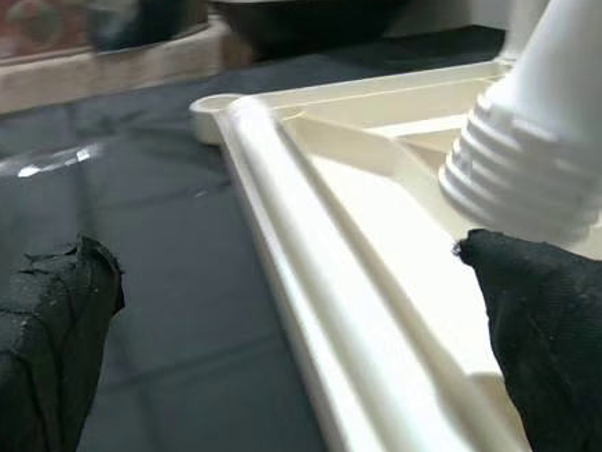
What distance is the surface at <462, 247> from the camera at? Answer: about 0.110 meters
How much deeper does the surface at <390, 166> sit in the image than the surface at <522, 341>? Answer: about 0.358 meters
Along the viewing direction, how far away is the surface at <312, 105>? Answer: about 0.545 meters
